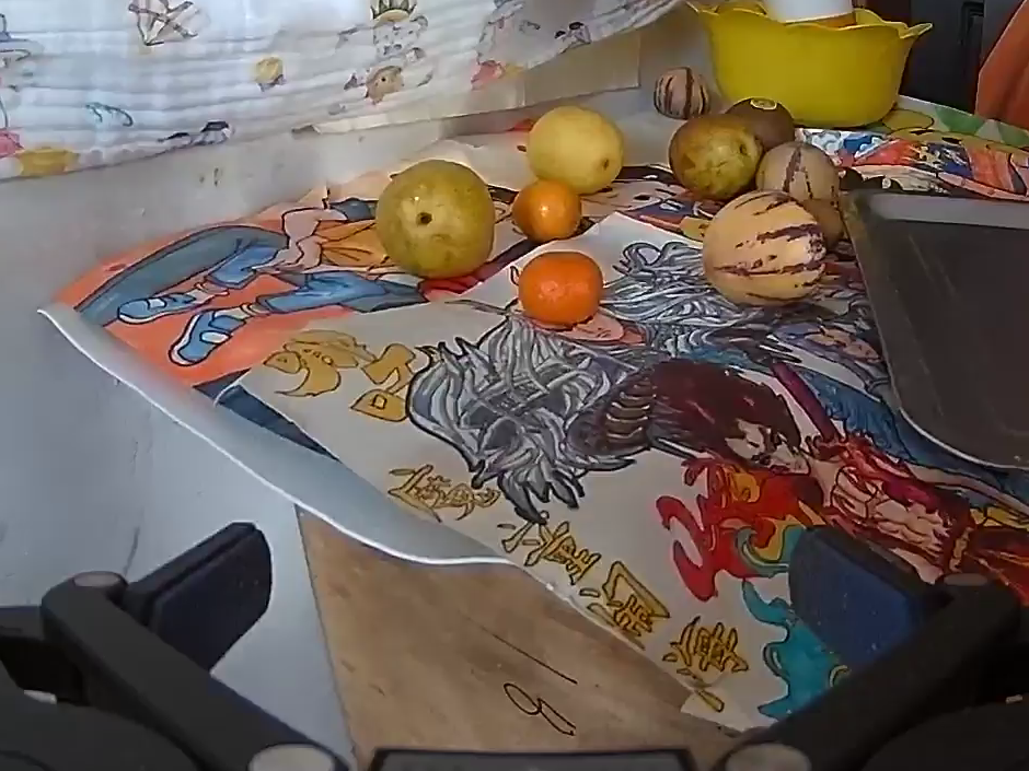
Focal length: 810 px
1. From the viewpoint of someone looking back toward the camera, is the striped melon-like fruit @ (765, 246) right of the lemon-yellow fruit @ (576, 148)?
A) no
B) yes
A)
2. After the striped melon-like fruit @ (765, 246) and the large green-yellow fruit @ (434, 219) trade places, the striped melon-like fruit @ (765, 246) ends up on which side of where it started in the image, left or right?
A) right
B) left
B)
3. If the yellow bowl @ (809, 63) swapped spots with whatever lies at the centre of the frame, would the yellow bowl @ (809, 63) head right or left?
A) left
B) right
A)
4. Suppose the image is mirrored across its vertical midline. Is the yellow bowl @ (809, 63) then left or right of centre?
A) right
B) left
B)
